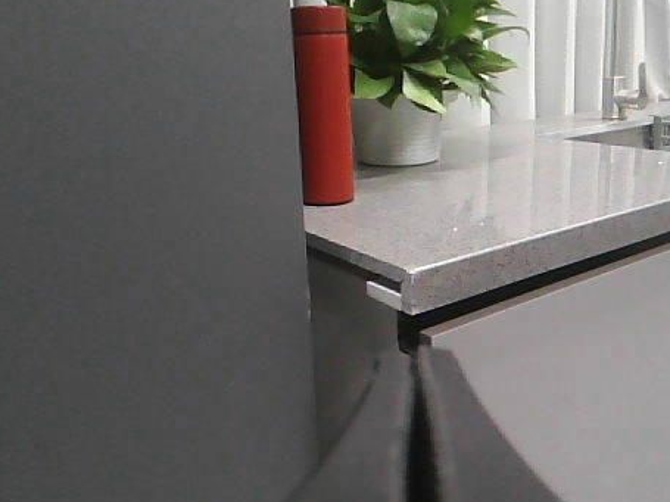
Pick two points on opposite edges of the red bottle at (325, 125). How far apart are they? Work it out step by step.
Actual span: about 24.0 cm
Edges: (318, 7), (331, 204)
Span in the image = sqrt((331 - 318)^2 + (204 - 7)^2) = 197 px
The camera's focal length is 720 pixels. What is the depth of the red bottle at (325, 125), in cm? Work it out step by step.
Distance from the camera = focal length * actual span / span in the image = 720 * 24.0 / 197 = 87.7 cm
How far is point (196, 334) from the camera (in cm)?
52.8
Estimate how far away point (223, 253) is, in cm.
53.2
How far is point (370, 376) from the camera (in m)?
0.749
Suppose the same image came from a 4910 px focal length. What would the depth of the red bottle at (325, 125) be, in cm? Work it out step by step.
Distance from the camera = focal length * actual span / span in the image = 4910 * 24.0 / 197 = 598.2 cm
